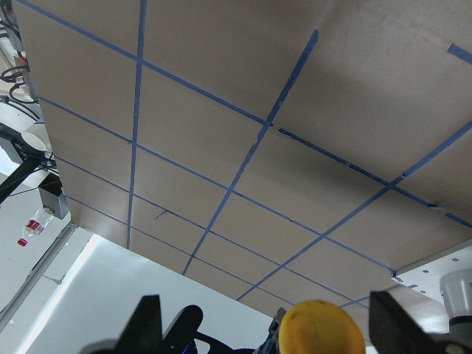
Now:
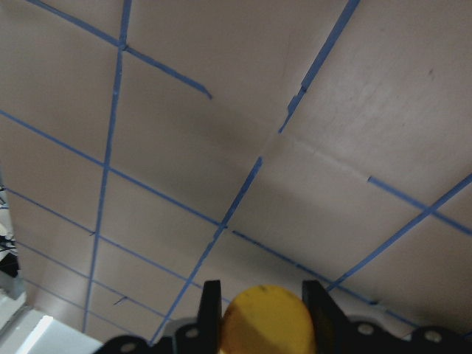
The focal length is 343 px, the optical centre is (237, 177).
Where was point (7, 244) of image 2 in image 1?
[47, 163]
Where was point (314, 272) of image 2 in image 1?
[368, 172]
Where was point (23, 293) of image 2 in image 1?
[69, 212]
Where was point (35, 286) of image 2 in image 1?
[78, 203]
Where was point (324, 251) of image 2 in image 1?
[382, 147]
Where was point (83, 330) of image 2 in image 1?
[127, 246]
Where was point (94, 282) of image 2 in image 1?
[134, 196]
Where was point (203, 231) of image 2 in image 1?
[245, 132]
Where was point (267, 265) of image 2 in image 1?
[315, 167]
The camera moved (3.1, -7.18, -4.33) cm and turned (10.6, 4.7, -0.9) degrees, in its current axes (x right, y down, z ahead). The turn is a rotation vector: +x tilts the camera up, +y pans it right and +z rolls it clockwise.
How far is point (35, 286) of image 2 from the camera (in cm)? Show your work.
Match in image 1: (78, 203)
Lens distortion: small
With the camera's turn undone = (78, 203) rotated by (-10.6, -4.7, 0.9) degrees = (36, 268)
Parallax in y = 268 - 286 = -18 px
Pixels from centre = 268 - 177 = 91 px
Depth = (focal length × move down - pixels from centre × move ahead) / parallax = (343 × (-7.18) - 91 × (-4.33)) / (-18) = (-2462.74 - (-394.03)) / (-18) = -2068.71 / (-18) = 114.9 cm
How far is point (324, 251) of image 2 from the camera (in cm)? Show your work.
Match in image 1: (382, 147)
Lens distortion: small
With the camera's turn undone = (382, 147) rotated by (-10.6, -4.7, 0.9) degrees = (350, 213)
Parallax in y = 213 - 251 = -38 px
Pixels from centre = 213 - 177 = 36 px
Depth = (focal length × move down - pixels from centre × move ahead) / parallax = (343 × (-7.18) - 36 × (-4.33)) / (-38) = (-2462.74 - (-155.88)) / (-38) = -2306.86 / (-38) = 60.7 cm
